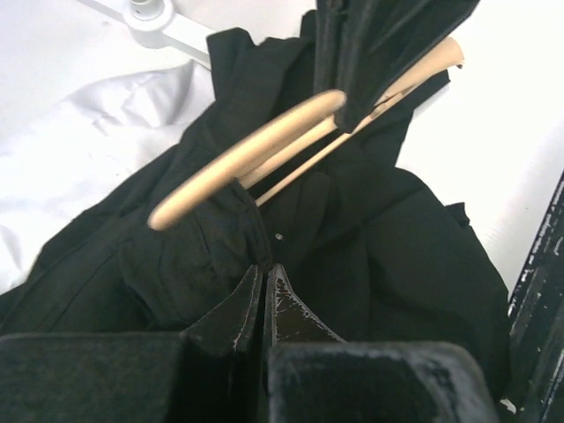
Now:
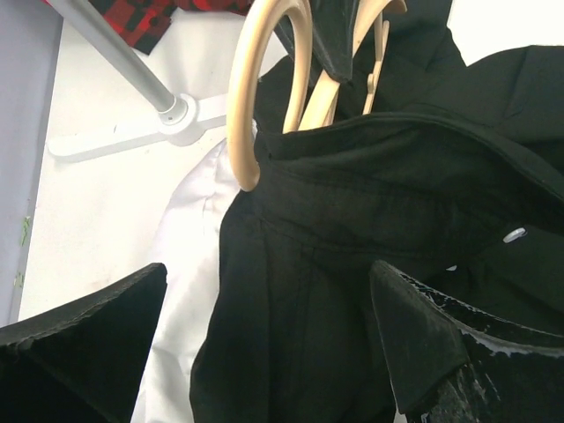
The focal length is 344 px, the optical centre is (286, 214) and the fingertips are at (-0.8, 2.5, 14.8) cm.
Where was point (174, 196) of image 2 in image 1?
[81, 90]
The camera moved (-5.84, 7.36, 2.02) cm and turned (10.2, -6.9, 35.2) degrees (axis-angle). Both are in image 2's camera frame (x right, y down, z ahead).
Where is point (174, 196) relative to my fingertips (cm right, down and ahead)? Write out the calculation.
Match in image 1: (81, 90)
Lens distortion: small
Corrected for the turn = (81, 90) rotated by (-10.2, 6.9, -35.2) degrees = (121, 273)
Parallax in y = 273 − 196 = 77 px
Pixels from centre = 273 − 214 = 59 px
Depth = (focal length × move down − pixels from centre × move ahead) ÷ parallax = (344 × 7.36 − 59 × 2.02) ÷ 77 = (2531.84 − 119.18) ÷ 77 = 2412.66 ÷ 77 = 31.3 cm
Right of the camera = (x − centre x) × depth ÷ focal length = (174 − 286) × 31.3 ÷ 344 = -10.2 cm
Down from the camera = (y − centre y) × depth ÷ focal length = (196 − 214) × 31.3 ÷ 344 = -1.6 cm
From the fingertips = (right, down, depth) − fingertips = (-10.2, -1.6, 31.3) − (-0.8, 2.5, 14.8) = (-9.4, -4.1, 16.5) cm
Would the fingertips close on that exact spot? no
